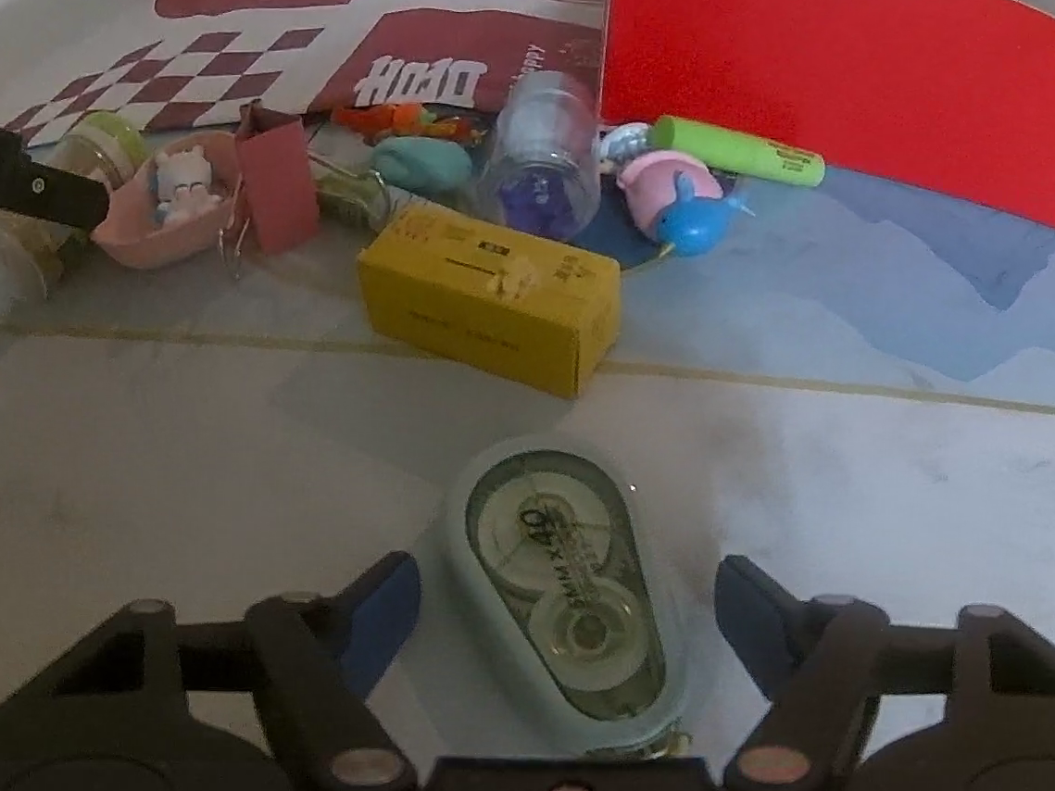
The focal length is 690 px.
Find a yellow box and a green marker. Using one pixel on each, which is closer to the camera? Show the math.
Yellow box: pixel (496, 299), depth ≈ 18.5 cm
Green marker: pixel (718, 148), depth ≈ 24.9 cm
Depths: 18.5 < 24.9
Closer: yellow box
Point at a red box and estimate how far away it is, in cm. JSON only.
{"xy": [877, 36], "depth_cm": 23.5}
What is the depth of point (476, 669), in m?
0.153
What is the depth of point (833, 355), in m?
0.222
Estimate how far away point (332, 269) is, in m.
0.233
